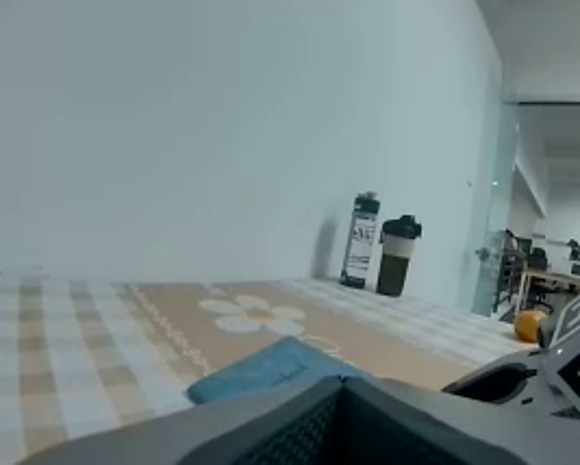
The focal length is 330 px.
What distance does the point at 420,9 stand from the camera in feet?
3.499

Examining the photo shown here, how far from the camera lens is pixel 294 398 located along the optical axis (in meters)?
0.097

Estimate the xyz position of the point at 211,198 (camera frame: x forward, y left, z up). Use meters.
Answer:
(0.652, 0.156, 0.066)

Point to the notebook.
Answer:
(270, 368)

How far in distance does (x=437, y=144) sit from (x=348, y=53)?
2.289 feet

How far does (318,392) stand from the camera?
0.101 meters

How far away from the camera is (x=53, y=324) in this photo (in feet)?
1.131

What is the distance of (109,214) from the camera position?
528 millimetres

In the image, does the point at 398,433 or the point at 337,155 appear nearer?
the point at 398,433

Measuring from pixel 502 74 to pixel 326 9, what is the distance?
2.103 metres

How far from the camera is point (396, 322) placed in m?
0.602

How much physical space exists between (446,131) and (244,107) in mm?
1106

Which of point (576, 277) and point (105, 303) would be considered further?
point (576, 277)

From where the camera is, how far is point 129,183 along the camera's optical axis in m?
0.540

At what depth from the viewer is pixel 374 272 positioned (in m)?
0.914

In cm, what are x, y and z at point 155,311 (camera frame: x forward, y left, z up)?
(46.5, 19.5, -11.5)

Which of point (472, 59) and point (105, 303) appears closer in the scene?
point (105, 303)

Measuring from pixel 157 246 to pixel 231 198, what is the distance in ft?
0.579
